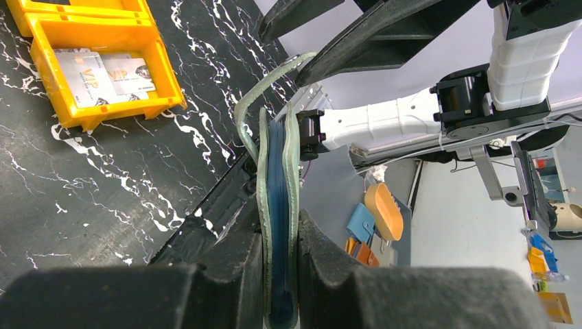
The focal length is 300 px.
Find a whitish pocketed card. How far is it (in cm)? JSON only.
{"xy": [127, 71], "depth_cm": 45.0}
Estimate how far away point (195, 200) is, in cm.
49.7
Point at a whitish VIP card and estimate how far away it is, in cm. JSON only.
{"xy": [82, 64], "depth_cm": 38.5}
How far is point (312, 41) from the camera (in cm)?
74.4
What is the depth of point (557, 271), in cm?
220.9
